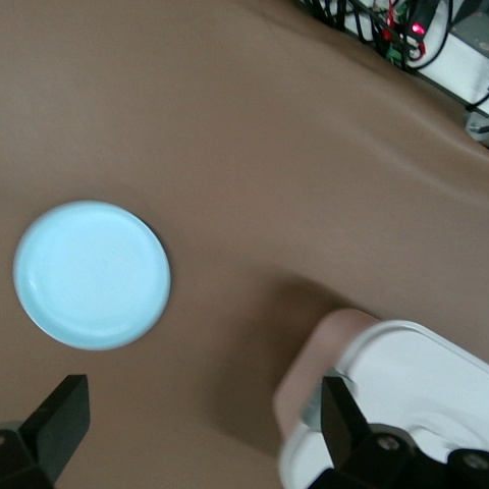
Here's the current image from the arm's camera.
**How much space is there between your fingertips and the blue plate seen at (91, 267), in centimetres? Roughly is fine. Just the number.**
38

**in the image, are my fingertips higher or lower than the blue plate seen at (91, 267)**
lower

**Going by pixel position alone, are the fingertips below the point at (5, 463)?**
no

